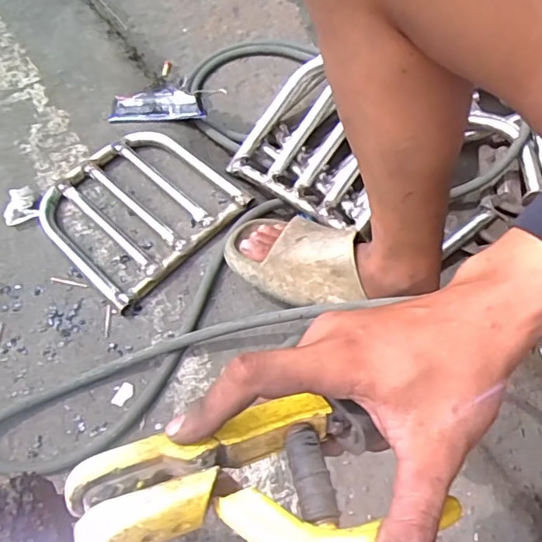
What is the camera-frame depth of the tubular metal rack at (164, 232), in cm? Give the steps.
Edge pixels: (74, 266), (198, 158)
Physical span across the view ≈ 23.7 cm
Span in the image = √((198 - 74)² + (266 - 158)²) = 164 px
Focal length ≈ 550 px
Depth = focal length · physical span / span in the image = 550 · 23.7 / 164 = 79.5 cm
